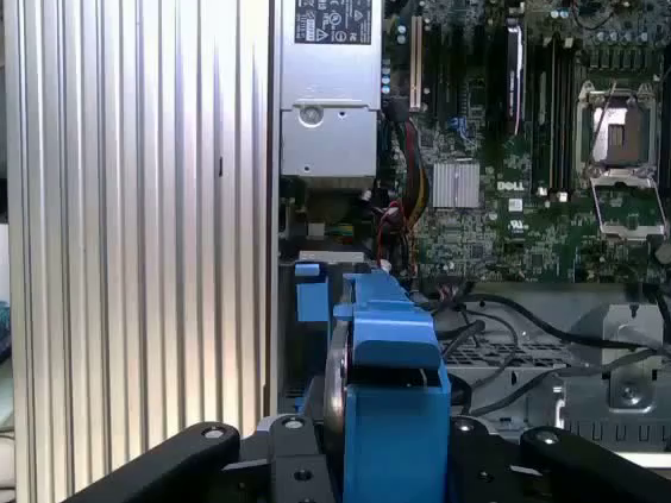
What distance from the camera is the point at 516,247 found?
0.459 meters

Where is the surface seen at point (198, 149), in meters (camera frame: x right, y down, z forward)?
(-0.139, -0.103, 0.474)

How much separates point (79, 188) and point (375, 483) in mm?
474

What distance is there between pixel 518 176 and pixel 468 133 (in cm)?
6.4

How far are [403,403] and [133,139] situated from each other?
1.494ft

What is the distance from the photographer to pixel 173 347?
1.568ft

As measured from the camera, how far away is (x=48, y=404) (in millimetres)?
477

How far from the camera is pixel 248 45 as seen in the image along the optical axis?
0.473m

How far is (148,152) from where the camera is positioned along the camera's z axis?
472mm

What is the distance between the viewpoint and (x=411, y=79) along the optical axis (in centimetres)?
44.2

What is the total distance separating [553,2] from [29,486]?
710 mm

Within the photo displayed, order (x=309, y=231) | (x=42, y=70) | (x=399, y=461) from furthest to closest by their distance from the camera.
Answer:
(x=42, y=70) > (x=309, y=231) > (x=399, y=461)

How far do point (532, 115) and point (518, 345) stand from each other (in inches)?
8.71

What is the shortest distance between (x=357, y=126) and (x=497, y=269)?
0.231 m

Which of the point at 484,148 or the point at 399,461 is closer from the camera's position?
the point at 399,461

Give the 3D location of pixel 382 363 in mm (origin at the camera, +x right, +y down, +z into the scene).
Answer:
(10, 24, 100)

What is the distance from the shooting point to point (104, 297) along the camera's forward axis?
1.558 feet

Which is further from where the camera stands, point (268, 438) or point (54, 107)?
point (54, 107)

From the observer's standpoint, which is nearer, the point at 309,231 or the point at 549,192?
the point at 309,231

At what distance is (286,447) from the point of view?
97 mm

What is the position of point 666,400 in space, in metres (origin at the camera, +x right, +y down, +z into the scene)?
(0.271, 0.122, 0.383)

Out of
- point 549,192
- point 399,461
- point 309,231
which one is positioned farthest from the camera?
point 549,192

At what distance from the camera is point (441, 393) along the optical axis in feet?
0.326
